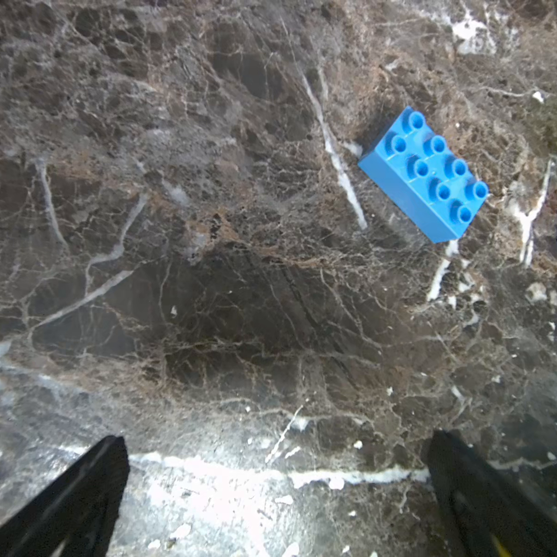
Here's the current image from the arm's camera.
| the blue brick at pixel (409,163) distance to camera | 6 in |
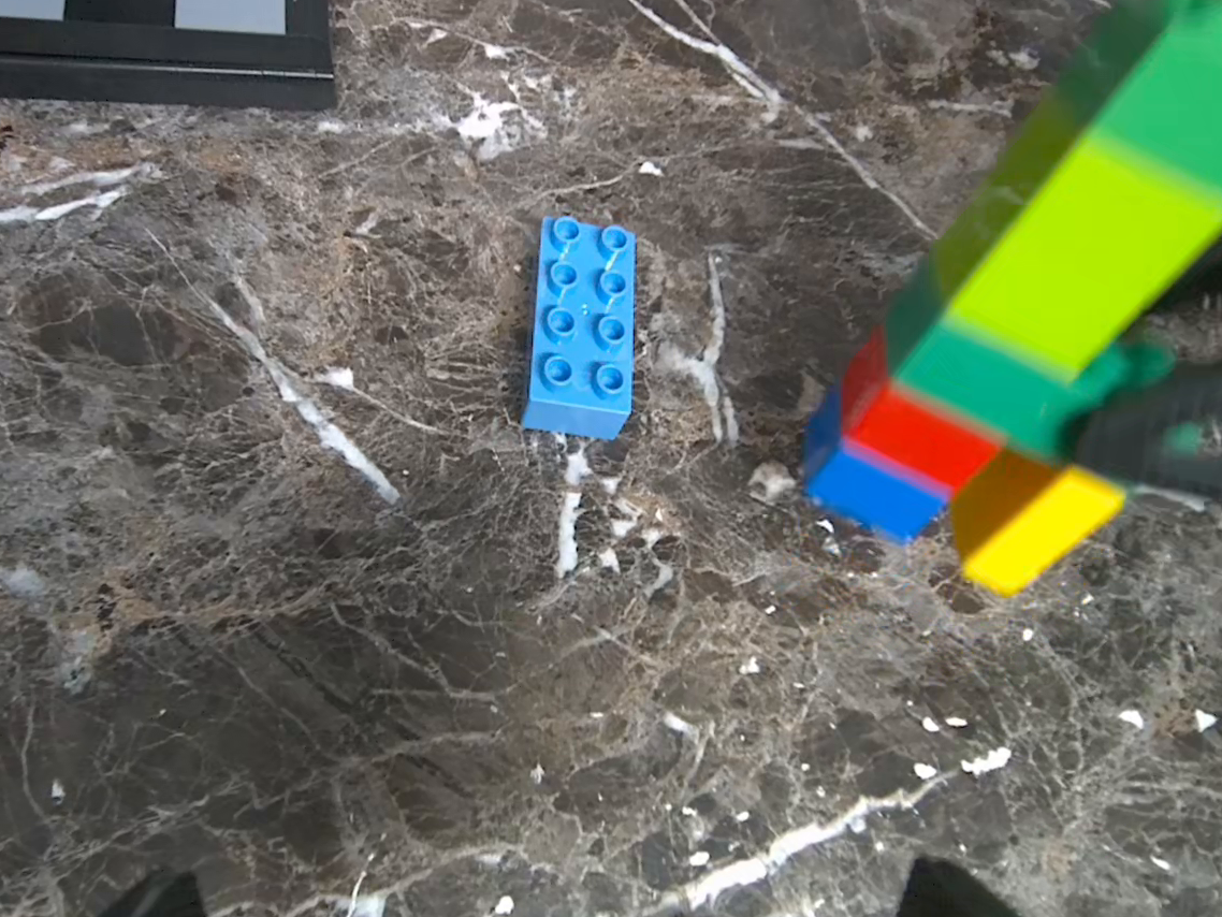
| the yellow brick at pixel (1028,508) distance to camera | 7 in |
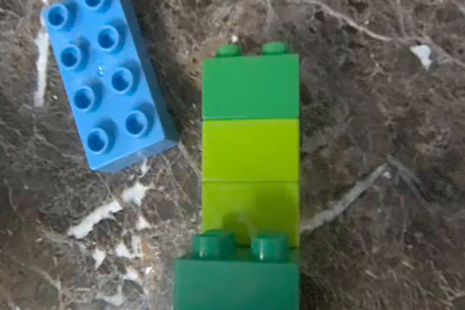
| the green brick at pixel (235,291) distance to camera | 4 in |
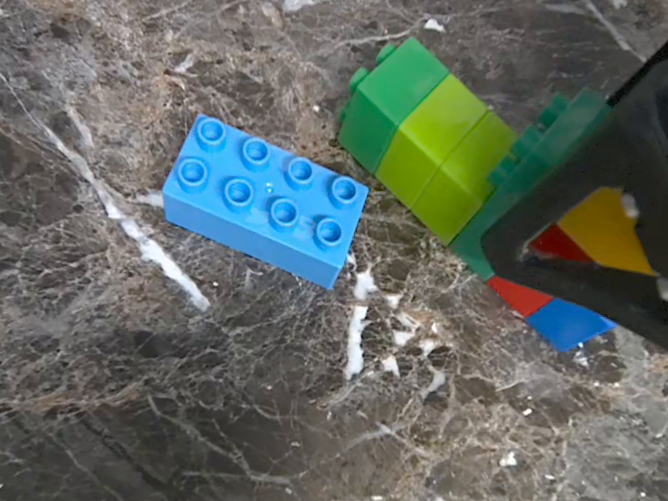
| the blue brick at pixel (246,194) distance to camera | 8 in |
